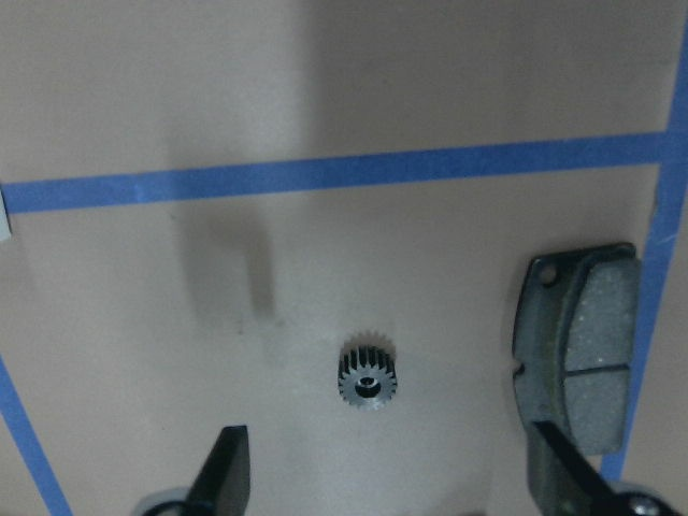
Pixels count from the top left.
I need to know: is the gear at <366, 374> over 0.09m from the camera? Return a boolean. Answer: True
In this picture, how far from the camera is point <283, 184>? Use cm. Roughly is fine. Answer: 16cm.
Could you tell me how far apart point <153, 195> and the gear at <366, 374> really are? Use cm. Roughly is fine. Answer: 9cm or so.
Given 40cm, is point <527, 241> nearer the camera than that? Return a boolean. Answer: True
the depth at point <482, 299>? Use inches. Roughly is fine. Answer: 7in, roughly.
